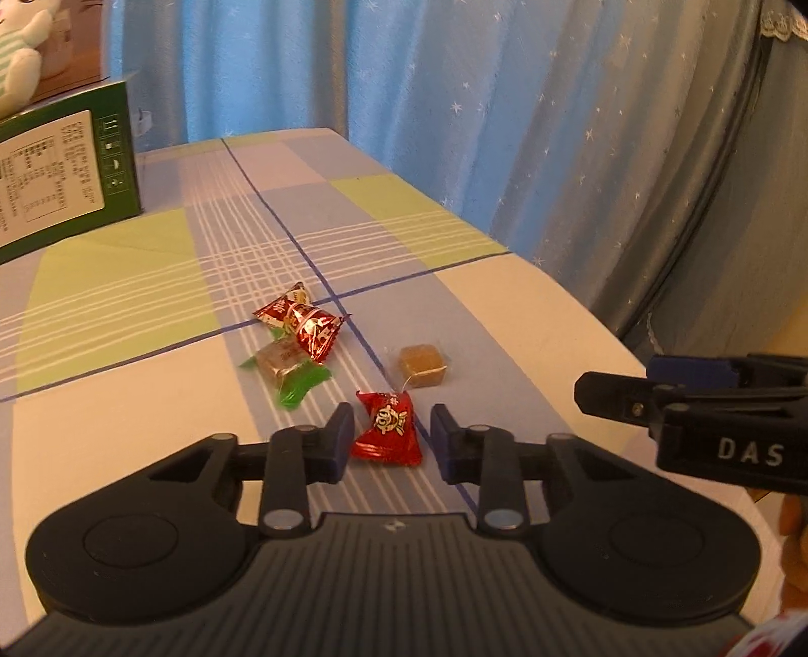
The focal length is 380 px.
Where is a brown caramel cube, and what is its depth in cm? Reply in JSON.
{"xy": [422, 365], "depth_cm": 19.2}
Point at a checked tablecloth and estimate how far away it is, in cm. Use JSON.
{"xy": [127, 283], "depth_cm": 21.2}
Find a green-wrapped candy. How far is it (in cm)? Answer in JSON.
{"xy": [286, 368], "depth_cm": 17.3}
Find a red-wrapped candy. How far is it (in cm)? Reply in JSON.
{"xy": [388, 430], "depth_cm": 15.6}
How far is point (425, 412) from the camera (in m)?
0.182
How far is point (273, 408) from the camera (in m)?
0.170
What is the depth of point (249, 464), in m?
0.088
